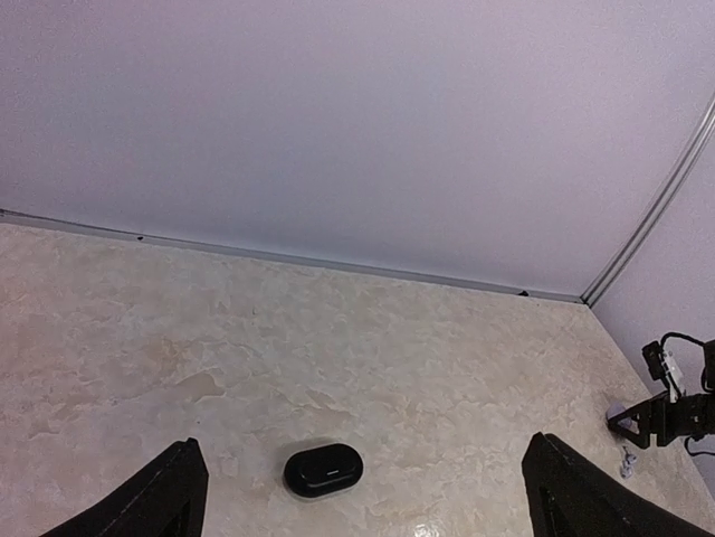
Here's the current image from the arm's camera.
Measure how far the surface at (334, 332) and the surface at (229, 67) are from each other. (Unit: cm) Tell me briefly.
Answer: Going straight from the surface at (334, 332) to the surface at (229, 67) covers 31.5 cm.
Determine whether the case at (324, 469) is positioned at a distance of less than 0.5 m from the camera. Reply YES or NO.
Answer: YES
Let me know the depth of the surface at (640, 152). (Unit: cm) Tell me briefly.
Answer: In camera coordinates, the surface at (640, 152) has a depth of 59.0 cm.
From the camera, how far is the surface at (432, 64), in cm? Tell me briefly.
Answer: Relative to the camera, the surface at (432, 64) sits at a depth of 42.1 cm.
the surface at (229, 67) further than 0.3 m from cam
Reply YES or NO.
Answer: YES
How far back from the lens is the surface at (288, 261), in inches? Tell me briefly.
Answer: The range from the camera to the surface at (288, 261) is 20.9 in.
